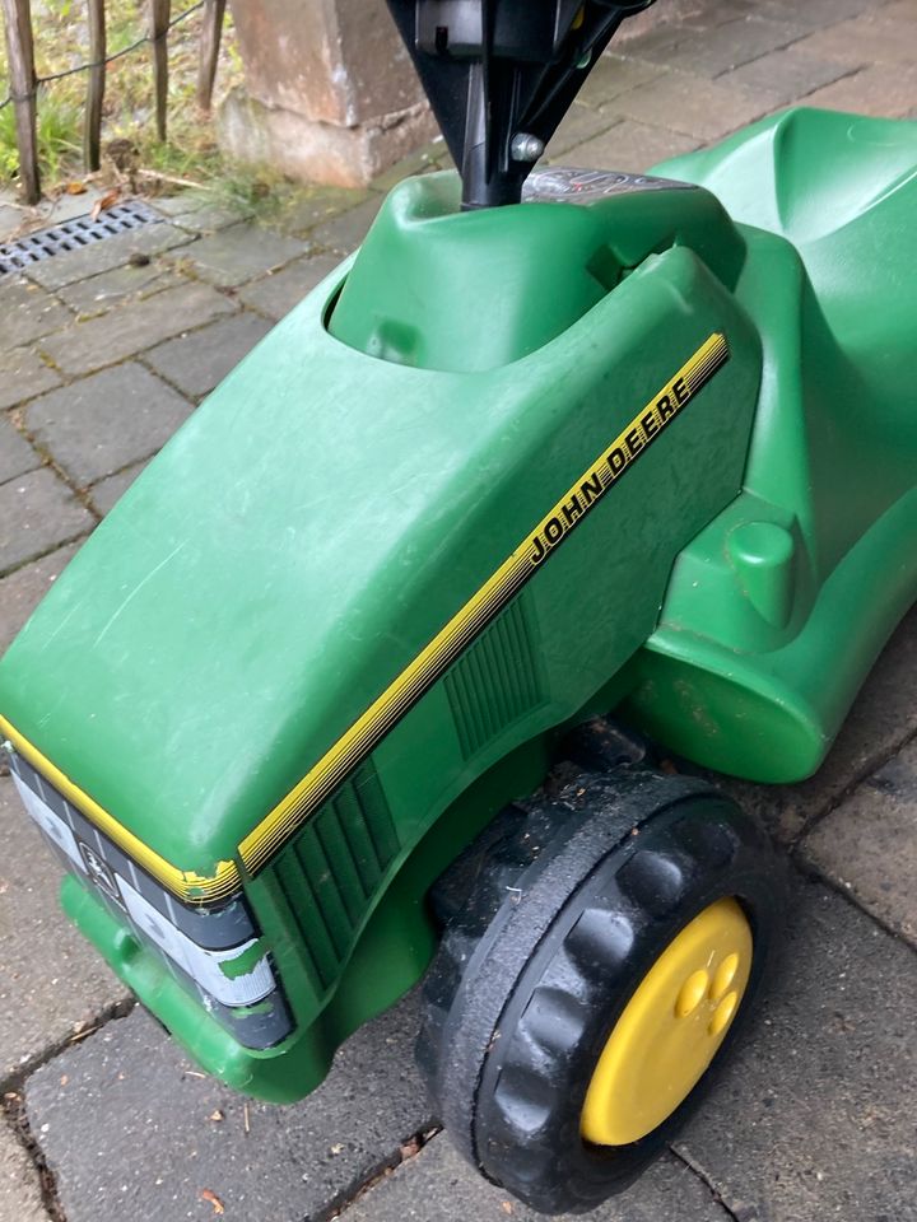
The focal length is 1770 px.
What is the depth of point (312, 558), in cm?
62.1
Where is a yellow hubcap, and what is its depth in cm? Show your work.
Position in the image: (669, 1029)
Opposite edges: (600, 1143), (740, 909)
Apparent size = sqrt((740 - 600)^2 + (1143 - 909)^2) = 273 px
True size ≈ 10.0 cm
Distance from the camera = focal length * true size / apparent size = 1770 * 10.0 / 273 = 64.8 cm
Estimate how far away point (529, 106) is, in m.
0.66
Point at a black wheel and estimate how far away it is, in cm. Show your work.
Position in the image: (597, 982)
Opposite edges: (498, 1184), (693, 779)
Apparent size = sqrt((693 - 498)^2 + (1184 - 779)^2) = 449 px
True size ≈ 16.0 cm
Distance from the camera = focal length * true size / apparent size = 1770 * 16.0 / 449 = 63.1 cm
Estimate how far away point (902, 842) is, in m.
0.80
